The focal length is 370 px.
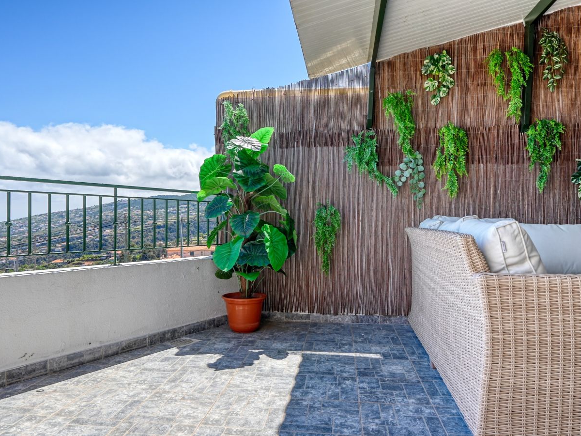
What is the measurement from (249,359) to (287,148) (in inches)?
83.8

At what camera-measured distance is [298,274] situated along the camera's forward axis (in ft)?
12.6

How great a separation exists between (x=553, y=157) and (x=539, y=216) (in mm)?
596

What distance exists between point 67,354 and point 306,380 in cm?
170

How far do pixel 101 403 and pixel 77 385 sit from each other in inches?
14.7

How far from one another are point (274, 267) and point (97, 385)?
1.51 m

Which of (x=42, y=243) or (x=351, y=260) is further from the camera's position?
(x=351, y=260)

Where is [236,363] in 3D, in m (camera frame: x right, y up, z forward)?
(-0.39, -1.05, 2.64)

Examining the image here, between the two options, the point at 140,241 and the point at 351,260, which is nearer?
the point at 140,241

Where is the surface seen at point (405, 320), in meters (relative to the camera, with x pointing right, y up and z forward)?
(1.15, -1.03, 3.72)

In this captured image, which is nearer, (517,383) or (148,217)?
(517,383)

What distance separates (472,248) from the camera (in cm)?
167

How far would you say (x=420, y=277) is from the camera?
2.99m

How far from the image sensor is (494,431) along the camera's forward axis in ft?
5.22

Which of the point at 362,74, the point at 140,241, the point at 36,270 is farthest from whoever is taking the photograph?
the point at 362,74

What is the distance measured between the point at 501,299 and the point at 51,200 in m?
2.83

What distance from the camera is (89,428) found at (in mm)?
1730

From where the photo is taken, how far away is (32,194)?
2.49 metres

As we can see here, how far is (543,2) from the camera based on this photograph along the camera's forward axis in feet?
10.4

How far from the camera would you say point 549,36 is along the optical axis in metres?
3.60

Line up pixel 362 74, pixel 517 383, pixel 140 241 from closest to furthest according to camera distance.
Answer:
pixel 517 383 < pixel 140 241 < pixel 362 74

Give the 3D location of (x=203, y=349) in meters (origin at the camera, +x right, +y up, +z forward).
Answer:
(-0.70, -1.06, 2.94)

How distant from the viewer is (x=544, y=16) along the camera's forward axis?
3657mm
